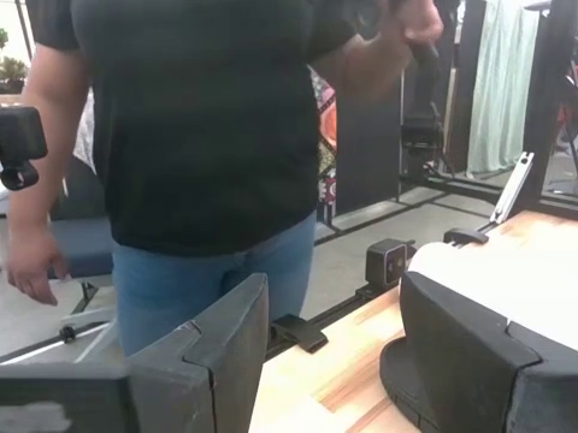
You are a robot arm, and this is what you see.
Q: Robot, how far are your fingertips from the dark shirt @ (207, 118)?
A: 16.7 in.
